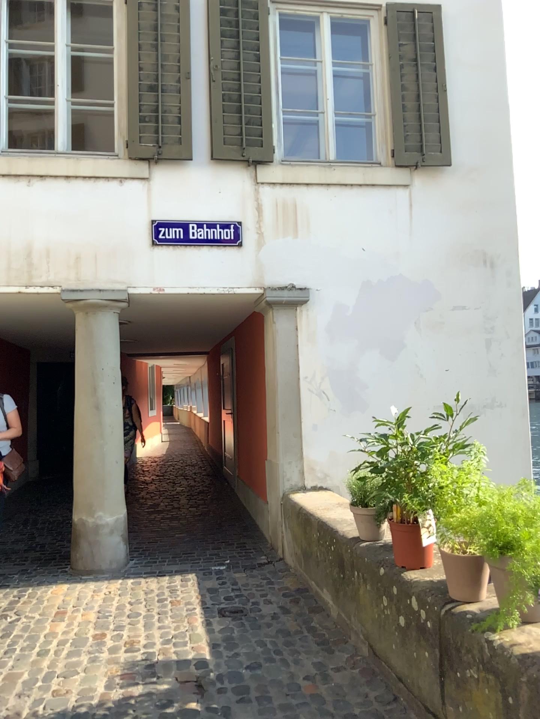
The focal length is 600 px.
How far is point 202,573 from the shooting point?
4.58m

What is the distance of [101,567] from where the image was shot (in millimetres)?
4648

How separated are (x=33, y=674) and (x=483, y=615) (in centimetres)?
227

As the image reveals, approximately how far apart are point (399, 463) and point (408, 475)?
66mm

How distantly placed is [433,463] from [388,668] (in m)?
1.08

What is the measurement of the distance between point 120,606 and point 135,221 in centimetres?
292

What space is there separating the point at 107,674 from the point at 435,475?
1.95 metres

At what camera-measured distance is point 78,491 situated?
4789 mm

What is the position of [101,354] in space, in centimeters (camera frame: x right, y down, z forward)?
(-136, -3, 481)

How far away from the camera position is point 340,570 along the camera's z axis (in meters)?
3.52

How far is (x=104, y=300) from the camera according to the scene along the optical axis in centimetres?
480

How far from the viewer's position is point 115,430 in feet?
15.9

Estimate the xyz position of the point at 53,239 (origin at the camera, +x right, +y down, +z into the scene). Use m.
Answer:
(-1.74, -0.95, 4.79)

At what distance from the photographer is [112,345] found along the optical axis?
4887 millimetres

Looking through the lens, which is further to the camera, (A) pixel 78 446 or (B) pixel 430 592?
(A) pixel 78 446

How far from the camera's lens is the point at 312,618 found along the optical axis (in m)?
3.64

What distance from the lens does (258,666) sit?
3.10m

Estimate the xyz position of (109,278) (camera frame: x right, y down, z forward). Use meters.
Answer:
(-1.30, -0.64, 4.83)

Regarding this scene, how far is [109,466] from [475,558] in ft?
10.5
